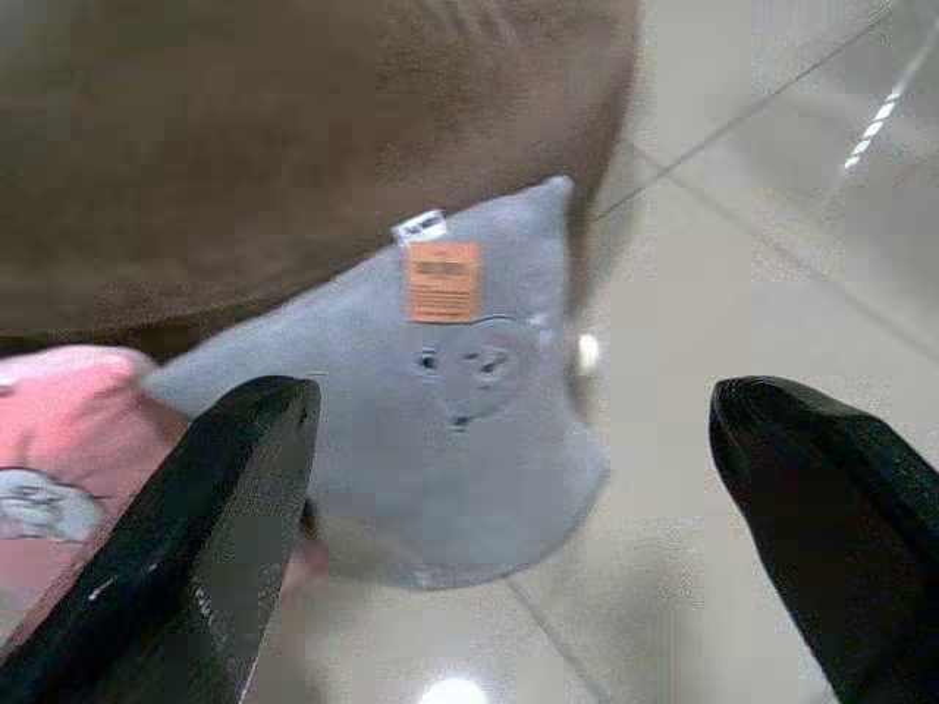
### Please work out how wide the orange tag seen at (442,280) is. [mm] No need to be exact. Digits only.
45

### What depth would a depth sensor at the camera report for the orange tag seen at (442,280) in mm? No need to be exact. Digits only.
357

### Estimate depth: the grey pillow seen at (442,426). [mm] No need to be exact. Digits only.
390

